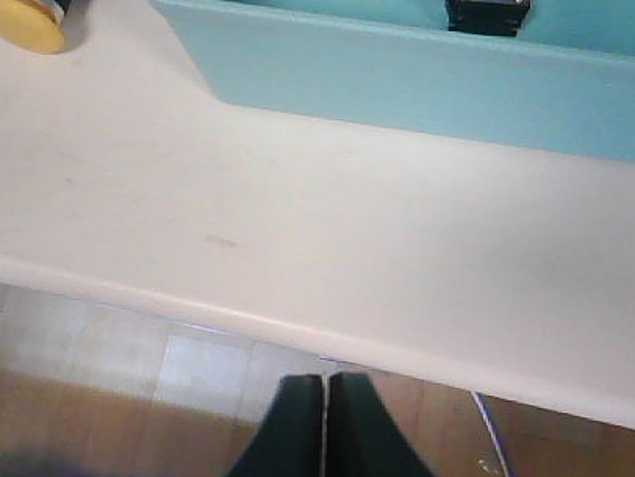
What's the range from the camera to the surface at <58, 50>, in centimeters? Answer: Seen from the camera, the surface at <58, 50> lies at a depth of 37.7 cm.
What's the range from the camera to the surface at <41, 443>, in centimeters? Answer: Seen from the camera, the surface at <41, 443> lies at a depth of 110.2 cm.
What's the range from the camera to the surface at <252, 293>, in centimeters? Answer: Seen from the camera, the surface at <252, 293> lies at a depth of 34.6 cm.
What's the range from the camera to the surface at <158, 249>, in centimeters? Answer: Seen from the camera, the surface at <158, 249> lies at a depth of 35.2 cm.
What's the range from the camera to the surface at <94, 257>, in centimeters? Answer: Seen from the camera, the surface at <94, 257> lies at a depth of 35.2 cm.
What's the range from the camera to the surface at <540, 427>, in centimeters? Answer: Seen from the camera, the surface at <540, 427> lies at a depth of 110.7 cm.
